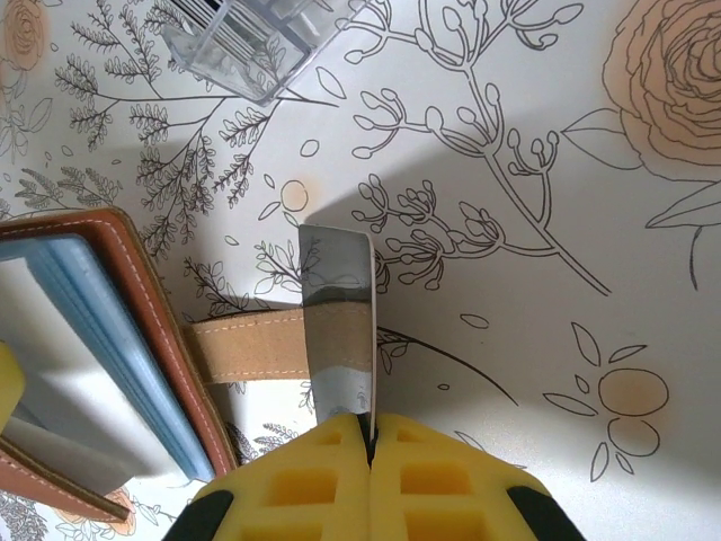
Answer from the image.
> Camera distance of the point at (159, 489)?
About 0.18 meters
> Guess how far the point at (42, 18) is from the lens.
About 0.16 meters
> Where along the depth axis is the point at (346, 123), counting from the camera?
About 0.11 meters
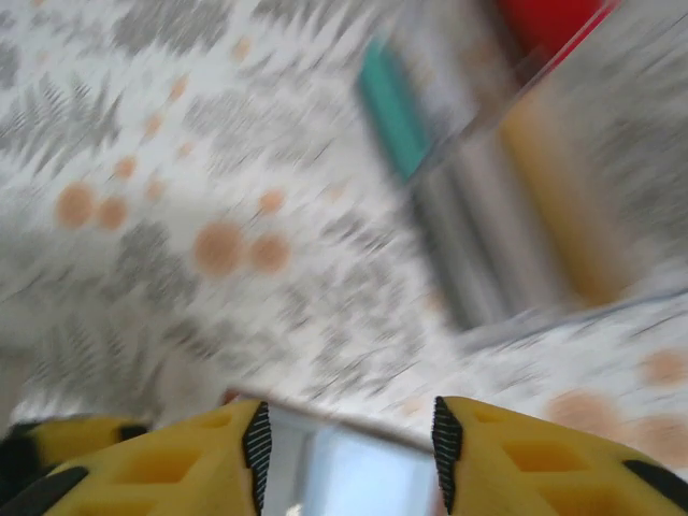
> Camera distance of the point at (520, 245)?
About 0.18 meters
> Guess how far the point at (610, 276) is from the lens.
About 0.15 meters
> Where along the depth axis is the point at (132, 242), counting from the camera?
About 0.33 meters
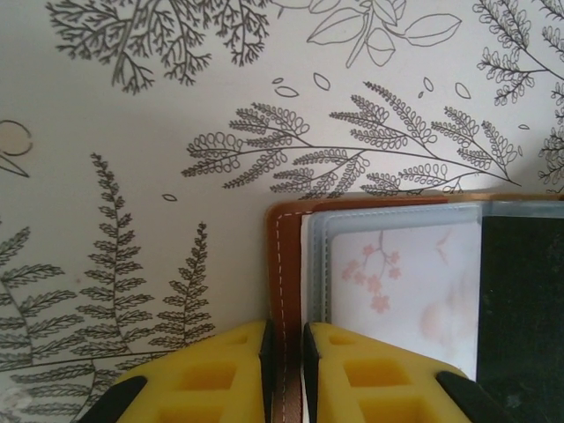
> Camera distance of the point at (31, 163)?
About 0.07 meters
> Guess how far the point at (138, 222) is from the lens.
About 0.08 meters
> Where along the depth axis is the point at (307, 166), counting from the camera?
About 0.09 meters
